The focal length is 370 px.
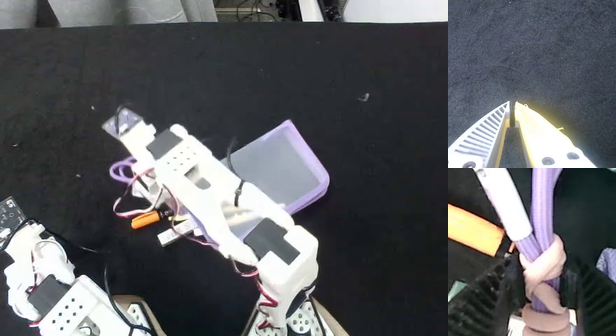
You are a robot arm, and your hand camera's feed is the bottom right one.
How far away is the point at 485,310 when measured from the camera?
10.5cm

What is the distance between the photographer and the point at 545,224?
11.9cm

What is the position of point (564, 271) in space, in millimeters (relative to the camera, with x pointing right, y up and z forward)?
(11, -7, 125)

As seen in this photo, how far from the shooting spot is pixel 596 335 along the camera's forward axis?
96 millimetres

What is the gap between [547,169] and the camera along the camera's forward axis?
0.367 feet

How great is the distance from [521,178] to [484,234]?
28 millimetres

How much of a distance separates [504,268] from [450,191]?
2.03 inches

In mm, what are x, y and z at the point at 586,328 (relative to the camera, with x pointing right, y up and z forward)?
(15, -20, 99)

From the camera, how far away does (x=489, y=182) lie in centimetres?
10.9

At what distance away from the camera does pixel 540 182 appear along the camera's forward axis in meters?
0.11

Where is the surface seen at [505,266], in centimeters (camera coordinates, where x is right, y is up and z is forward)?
(-0.9, -0.5, 12.5)

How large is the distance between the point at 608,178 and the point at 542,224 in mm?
44

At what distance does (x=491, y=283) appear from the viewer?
11.7 cm

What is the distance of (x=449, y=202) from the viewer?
0.16 m

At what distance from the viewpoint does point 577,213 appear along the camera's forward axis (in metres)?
0.15

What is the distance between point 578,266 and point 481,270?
0.06 meters
